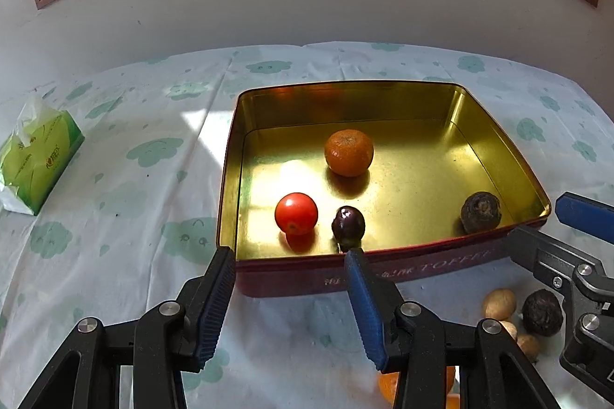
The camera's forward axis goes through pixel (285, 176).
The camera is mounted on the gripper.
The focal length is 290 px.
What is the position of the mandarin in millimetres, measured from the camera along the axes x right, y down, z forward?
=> (48, -22, 224)
